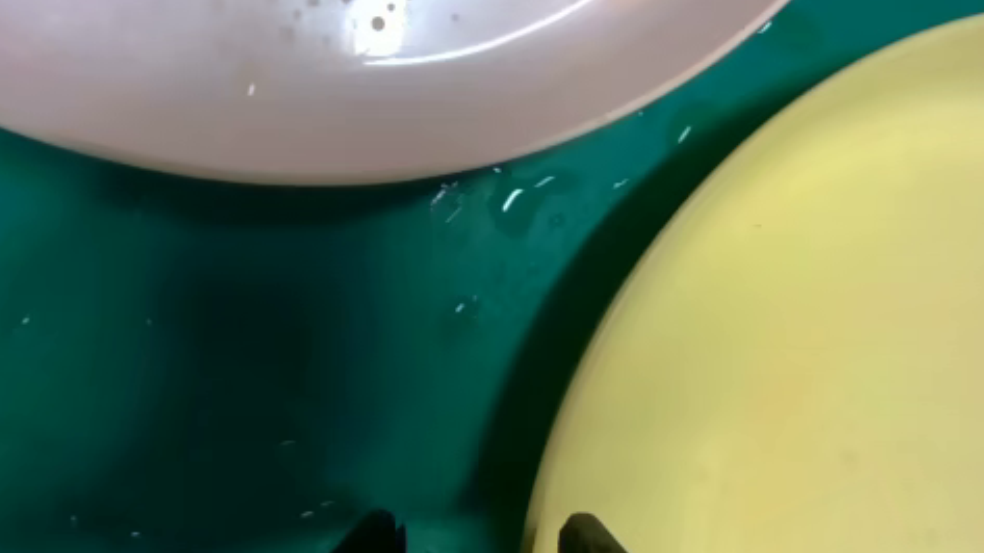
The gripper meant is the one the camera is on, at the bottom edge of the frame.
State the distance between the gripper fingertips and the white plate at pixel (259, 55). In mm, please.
It measures 78 mm.
